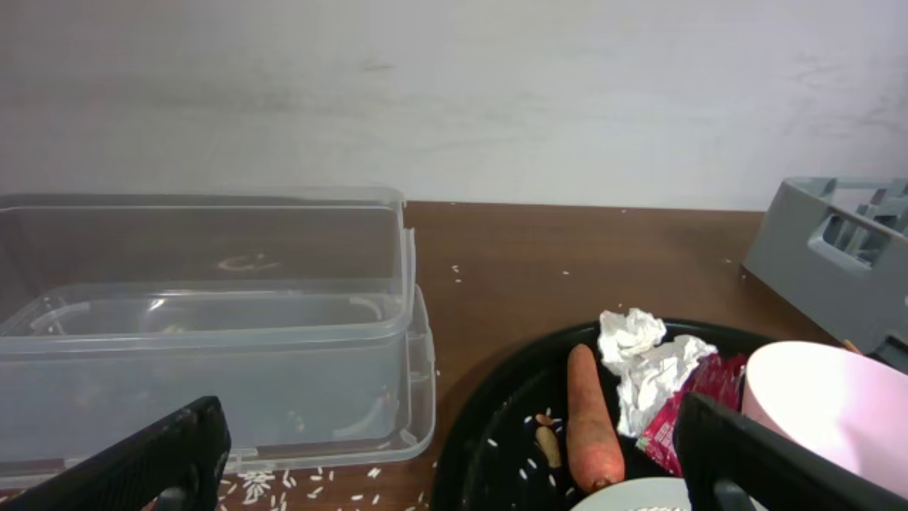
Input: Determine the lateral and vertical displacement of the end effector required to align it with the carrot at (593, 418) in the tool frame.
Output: 8.6 cm to the right and 14.1 cm down.
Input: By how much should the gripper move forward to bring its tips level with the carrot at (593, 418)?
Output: About 13.8 cm.
